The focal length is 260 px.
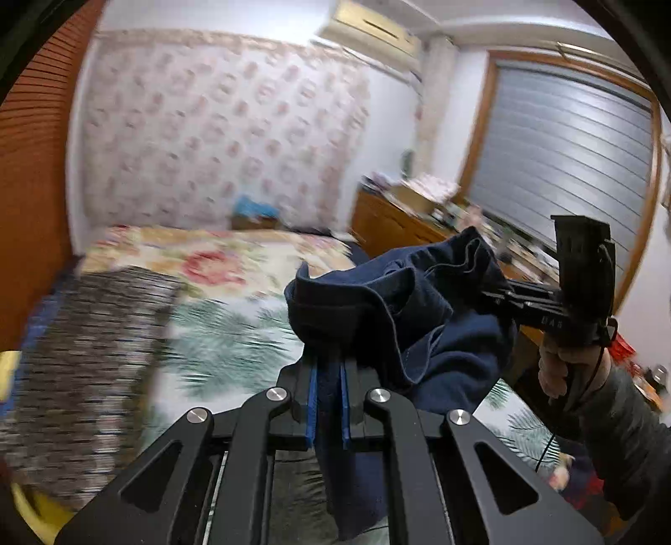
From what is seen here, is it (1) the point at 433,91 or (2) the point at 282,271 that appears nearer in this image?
(2) the point at 282,271

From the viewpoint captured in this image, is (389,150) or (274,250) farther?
(389,150)

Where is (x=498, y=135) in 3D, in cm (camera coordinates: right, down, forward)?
(125.0, -110.1, 139.2)

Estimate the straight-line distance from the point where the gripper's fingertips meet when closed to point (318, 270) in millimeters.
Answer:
1046

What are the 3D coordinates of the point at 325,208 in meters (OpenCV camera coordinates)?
(-0.039, -0.634, 2.133)

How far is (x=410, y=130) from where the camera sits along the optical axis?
2.019 m

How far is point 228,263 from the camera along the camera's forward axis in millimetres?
1031

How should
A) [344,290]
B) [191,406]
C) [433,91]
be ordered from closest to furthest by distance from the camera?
[344,290]
[191,406]
[433,91]

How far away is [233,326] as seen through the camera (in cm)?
37.2

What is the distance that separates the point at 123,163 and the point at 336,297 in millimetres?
2023

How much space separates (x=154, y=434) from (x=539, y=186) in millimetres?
2025

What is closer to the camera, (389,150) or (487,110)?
(487,110)

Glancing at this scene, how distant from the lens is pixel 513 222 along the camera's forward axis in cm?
142.9

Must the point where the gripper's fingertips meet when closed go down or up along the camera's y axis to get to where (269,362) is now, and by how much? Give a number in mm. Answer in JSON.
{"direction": "down", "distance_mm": 72}

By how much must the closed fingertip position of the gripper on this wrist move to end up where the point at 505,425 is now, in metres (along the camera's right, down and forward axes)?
(0.288, 0.199, 0.174)

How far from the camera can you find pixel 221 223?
1.842 metres

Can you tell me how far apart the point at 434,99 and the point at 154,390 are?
236.4cm

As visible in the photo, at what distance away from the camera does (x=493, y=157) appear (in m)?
1.476

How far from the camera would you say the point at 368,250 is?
2.113m

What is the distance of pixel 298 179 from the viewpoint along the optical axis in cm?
191.2

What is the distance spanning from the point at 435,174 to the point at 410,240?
0.713m

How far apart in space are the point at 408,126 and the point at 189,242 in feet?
6.771

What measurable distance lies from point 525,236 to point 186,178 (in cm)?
239.6

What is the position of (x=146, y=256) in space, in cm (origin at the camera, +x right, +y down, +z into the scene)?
(-76.6, -11.1, 88.5)

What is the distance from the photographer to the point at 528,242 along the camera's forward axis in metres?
1.364

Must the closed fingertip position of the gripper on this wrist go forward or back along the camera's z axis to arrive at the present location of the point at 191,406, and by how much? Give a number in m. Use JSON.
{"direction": "forward", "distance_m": 0.110}

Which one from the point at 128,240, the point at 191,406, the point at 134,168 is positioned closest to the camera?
the point at 191,406
